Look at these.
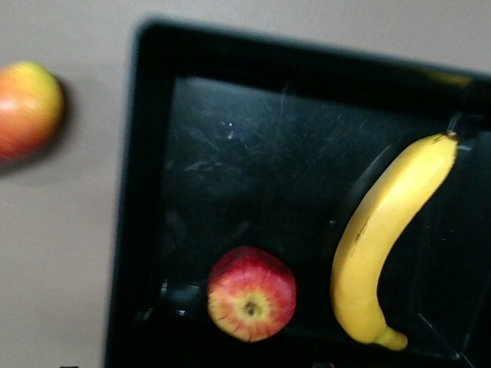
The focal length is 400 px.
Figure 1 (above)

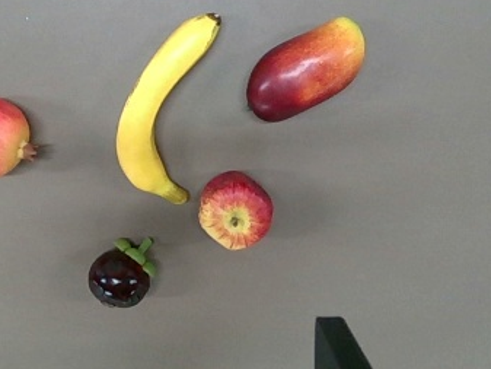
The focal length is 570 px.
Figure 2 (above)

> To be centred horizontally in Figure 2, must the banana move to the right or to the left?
Right.
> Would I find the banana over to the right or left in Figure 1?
Right.
